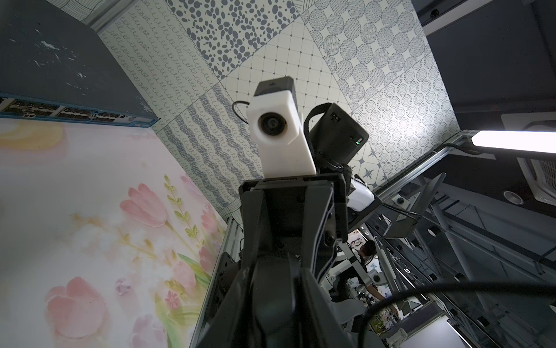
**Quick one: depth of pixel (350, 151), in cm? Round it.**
That's 23 centimeters.

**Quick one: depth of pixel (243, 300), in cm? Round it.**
That's 7 centimeters.

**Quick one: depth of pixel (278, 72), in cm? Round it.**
That's 69 centimeters.

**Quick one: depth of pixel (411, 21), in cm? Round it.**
That's 69 centimeters.

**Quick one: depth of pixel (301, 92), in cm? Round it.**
That's 71 centimeters.

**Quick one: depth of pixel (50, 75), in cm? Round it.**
That's 34 centimeters.

